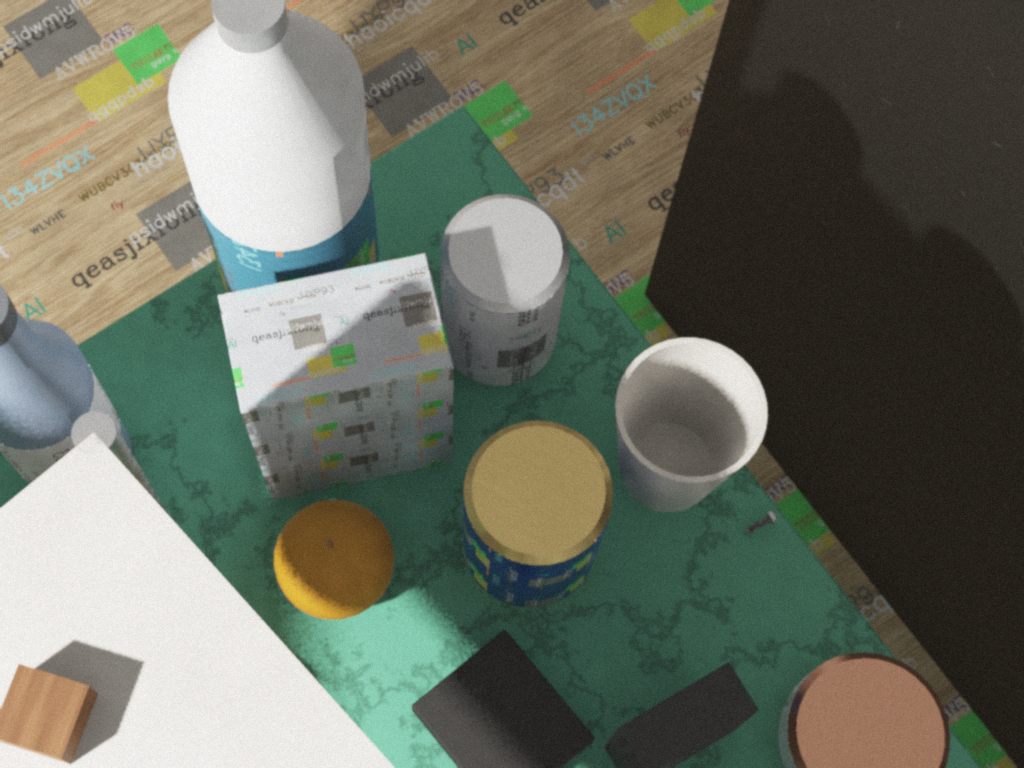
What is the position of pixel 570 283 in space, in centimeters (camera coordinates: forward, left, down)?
(102.1, -3.4, -5.8)

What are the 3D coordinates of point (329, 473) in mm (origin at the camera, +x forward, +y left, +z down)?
(949, 99, 48)

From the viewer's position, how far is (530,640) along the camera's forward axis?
37.50 inches

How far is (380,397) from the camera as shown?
0.849m

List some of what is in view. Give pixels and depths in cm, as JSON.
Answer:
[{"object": "bolt", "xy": [762, 522], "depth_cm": 97.3}, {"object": "block", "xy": [45, 713], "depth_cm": 62.8}]

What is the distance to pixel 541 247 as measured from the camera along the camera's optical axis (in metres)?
0.895

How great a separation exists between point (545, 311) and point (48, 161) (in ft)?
3.277

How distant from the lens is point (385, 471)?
97.0 centimetres

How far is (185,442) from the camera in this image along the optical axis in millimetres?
981

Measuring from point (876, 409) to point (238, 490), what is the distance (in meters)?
0.621

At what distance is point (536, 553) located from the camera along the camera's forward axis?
85.5cm

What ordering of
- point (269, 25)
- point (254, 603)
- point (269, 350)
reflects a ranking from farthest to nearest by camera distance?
point (254, 603), point (269, 350), point (269, 25)

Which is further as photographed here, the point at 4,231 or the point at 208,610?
the point at 4,231

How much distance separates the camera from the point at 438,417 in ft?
2.955

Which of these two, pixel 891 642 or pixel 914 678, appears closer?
pixel 914 678

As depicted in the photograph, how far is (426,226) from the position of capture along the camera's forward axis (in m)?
1.029

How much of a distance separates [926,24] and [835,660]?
375 millimetres

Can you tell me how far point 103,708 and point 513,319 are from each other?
32.9 centimetres
